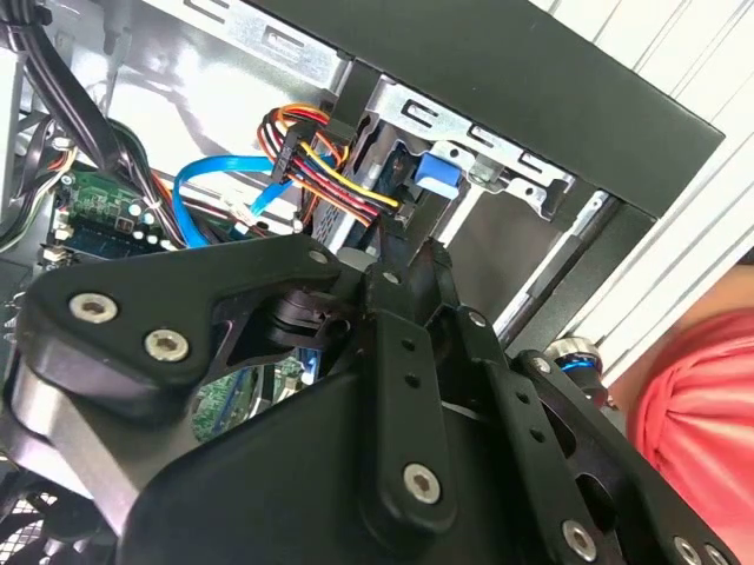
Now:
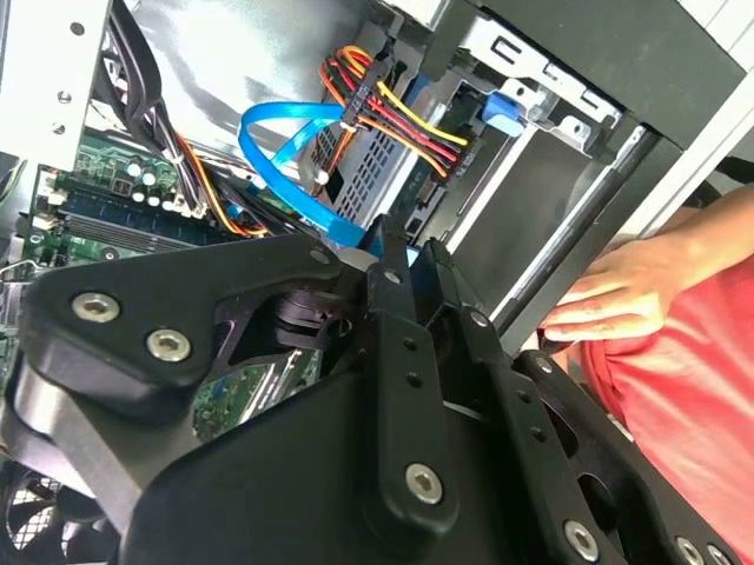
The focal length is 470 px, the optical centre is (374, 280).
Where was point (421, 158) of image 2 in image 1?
[357, 221]
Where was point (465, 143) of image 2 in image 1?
[396, 204]
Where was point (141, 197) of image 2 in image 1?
[141, 235]
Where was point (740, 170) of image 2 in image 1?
out of view
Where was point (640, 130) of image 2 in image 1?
[600, 195]
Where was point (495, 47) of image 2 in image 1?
[407, 111]
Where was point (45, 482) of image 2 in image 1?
[42, 495]
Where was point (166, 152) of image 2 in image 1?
[145, 197]
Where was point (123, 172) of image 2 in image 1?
[126, 211]
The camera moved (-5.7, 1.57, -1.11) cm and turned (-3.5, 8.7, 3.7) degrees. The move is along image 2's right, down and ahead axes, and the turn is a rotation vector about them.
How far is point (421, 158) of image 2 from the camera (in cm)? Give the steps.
In image 1: (357, 221)
Lens distortion: small
With the camera's turn undone = (357, 221) rotated by (3.5, -8.7, -3.7) degrees = (279, 194)
Shift in x = 279 - 421 = -142 px
Pixels from centre = 279 - 374 = -95 px
Depth = (focal length * move right - pixels from centre * move ahead) / shift = (470 * (-5.7) - (-95) * (-1.11)) / (-142) = (-2679 - 105.45) / (-142) = -2784.45 / (-142) = 19.6 cm
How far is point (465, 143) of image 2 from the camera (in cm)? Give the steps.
In image 1: (396, 204)
Lens distortion: small
With the camera's turn undone = (396, 204) rotated by (3.5, -8.7, -3.7) degrees = (318, 175)
Shift in x = 318 - 465 = -147 px
Pixels from centre = 318 - 374 = -56 px
Depth = (focal length * move right - pixels from centre * move ahead) / shift = (470 * (-5.7) - (-56) * (-1.11)) / (-147) = (-2679 - 62.16) / (-147) = -2741.16 / (-147) = 18.6 cm
